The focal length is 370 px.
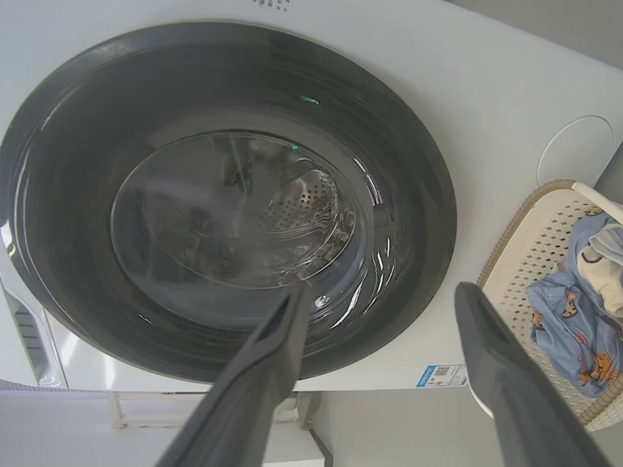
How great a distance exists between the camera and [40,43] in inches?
14.34

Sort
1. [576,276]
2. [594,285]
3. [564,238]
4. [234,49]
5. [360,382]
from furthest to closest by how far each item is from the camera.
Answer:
[360,382] → [564,238] → [576,276] → [594,285] → [234,49]

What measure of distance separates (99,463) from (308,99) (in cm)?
172.3

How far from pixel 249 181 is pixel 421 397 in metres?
0.763

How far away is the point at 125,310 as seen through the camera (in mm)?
498

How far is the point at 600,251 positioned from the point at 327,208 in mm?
339

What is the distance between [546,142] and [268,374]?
0.488 m

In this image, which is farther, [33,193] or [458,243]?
[458,243]

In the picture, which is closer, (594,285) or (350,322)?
(594,285)

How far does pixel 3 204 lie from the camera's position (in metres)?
0.381

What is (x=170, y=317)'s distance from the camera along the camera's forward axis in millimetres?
529

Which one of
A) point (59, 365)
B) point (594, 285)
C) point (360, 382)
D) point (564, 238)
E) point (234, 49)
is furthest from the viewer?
point (360, 382)

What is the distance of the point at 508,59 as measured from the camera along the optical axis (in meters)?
0.381

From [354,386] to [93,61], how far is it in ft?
1.922

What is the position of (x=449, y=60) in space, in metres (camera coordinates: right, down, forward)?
(0.146, -0.184, 0.380)

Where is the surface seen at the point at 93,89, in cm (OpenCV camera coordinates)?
(-17.3, -11.5, 33.0)

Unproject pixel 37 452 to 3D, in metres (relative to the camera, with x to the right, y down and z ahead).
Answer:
(-1.069, 0.858, 1.502)

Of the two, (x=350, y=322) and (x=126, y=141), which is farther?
(x=350, y=322)

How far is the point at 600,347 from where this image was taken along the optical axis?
1.271 ft

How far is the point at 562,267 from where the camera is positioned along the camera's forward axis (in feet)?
1.604

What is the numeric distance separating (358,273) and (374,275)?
35mm

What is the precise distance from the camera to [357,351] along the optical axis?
551 millimetres

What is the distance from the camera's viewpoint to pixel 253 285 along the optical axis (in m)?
0.560
